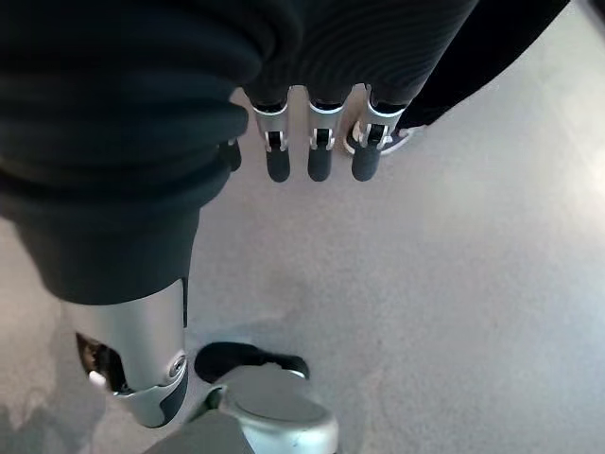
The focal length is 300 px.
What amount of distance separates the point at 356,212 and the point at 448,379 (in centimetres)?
35.3

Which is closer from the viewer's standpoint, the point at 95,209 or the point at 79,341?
the point at 95,209

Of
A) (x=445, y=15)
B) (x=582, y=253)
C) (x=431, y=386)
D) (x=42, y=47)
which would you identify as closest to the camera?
(x=42, y=47)

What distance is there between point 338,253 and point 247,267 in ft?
0.614

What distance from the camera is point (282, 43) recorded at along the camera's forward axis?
6.9 centimetres

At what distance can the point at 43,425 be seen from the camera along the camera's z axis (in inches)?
19.88

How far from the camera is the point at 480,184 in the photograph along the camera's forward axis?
642mm

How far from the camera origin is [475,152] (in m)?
0.665

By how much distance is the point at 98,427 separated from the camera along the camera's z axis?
509mm

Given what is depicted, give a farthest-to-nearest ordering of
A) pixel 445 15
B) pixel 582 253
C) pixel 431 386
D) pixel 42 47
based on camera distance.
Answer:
pixel 582 253
pixel 431 386
pixel 445 15
pixel 42 47

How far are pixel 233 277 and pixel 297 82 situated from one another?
52.5 cm

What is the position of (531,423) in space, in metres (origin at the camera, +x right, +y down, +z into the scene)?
(0.426, 0.320, 0.519)

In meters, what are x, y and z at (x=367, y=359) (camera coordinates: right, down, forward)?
(0.143, 0.217, 0.546)

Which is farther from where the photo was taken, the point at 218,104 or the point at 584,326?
the point at 584,326

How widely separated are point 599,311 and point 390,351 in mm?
417

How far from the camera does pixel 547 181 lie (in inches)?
25.39

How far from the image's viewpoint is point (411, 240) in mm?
609

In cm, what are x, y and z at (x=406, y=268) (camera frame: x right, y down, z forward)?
(23.2, 5.4, 59.3)

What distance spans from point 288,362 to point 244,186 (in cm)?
36.8

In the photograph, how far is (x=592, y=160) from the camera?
2.163 feet

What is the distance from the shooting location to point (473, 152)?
0.665 m

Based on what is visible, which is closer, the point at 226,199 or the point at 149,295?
the point at 149,295

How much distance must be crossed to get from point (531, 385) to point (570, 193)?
1.346 ft
